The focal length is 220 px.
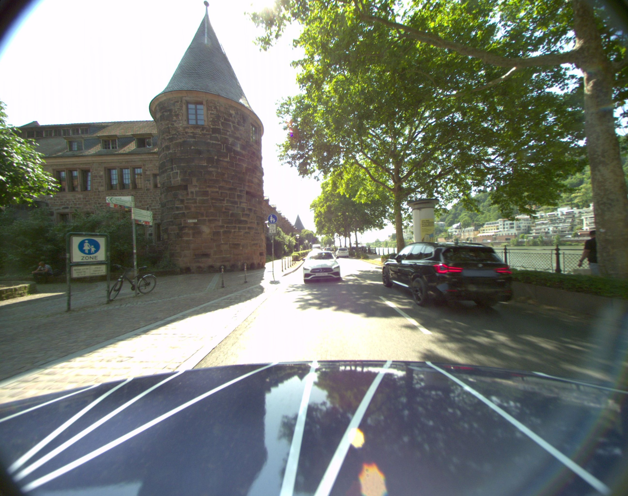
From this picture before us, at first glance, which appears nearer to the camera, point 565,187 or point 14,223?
point 565,187

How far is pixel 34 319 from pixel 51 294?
4.97m

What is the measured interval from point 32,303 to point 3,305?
97 cm

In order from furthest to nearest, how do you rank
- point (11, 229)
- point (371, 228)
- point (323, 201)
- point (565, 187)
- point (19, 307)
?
point (371, 228) > point (323, 201) > point (11, 229) > point (565, 187) > point (19, 307)

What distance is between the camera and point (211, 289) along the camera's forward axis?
9576mm

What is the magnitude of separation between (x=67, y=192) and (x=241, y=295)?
2037cm

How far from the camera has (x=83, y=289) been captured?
10410mm

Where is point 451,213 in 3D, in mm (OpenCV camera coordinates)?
(11861, -3194, 19257)

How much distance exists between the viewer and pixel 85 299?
8265 millimetres

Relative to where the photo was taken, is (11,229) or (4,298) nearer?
(4,298)

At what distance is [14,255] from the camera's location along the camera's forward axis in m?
12.7

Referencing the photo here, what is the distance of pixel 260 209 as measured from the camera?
17220 millimetres

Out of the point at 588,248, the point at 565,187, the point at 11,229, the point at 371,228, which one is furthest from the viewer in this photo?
the point at 371,228

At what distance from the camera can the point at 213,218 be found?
14.3 meters

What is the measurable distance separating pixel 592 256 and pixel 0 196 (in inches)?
740

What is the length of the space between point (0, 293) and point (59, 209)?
1444cm

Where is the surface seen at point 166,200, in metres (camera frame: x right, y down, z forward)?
(-9.74, -3.29, 14.49)

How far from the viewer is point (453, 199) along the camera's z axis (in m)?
19.3

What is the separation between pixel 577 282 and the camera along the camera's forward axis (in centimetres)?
509

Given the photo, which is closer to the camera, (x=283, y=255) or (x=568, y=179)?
(x=568, y=179)

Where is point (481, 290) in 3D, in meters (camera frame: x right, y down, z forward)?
(3.03, 0.72, 4.02)

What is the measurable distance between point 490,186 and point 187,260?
2112cm

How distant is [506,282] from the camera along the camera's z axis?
13.0 ft
